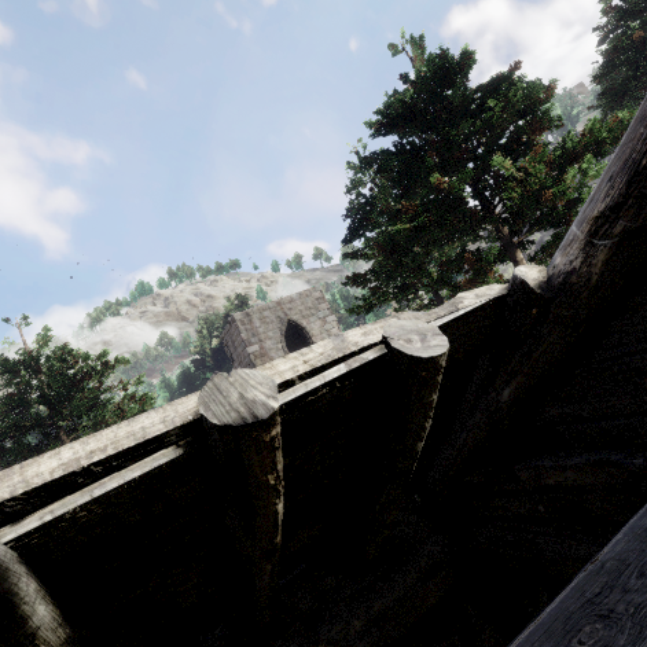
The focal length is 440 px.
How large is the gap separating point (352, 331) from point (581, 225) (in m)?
1.23

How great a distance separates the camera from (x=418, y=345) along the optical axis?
1.95 m

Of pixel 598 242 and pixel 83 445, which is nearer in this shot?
pixel 83 445

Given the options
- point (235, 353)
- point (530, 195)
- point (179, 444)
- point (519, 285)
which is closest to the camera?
point (179, 444)

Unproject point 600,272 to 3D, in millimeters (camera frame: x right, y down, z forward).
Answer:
(1317, -244, 2067)

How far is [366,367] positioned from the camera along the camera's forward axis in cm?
199

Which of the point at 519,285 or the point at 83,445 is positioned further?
the point at 519,285

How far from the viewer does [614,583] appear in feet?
5.00

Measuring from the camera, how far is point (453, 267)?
10.9 metres

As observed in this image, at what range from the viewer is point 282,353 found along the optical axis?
25756mm

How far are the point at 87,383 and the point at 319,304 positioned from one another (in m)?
16.5

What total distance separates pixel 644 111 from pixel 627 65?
49.9ft

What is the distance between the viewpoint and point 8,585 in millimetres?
1282

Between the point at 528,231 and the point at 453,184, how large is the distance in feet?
10.2

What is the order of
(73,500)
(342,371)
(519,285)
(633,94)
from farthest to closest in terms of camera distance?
(633,94)
(519,285)
(342,371)
(73,500)

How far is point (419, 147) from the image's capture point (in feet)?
30.0

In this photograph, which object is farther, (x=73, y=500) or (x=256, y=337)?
(x=256, y=337)

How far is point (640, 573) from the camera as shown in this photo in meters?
1.52

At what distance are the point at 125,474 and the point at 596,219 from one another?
2205 mm

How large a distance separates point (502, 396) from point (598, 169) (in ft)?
18.0

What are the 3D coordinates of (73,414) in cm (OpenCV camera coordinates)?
(-635, 227, 1143)

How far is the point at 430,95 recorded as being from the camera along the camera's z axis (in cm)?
836

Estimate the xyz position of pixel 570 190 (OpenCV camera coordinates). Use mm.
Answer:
(4115, -2224, 7140)
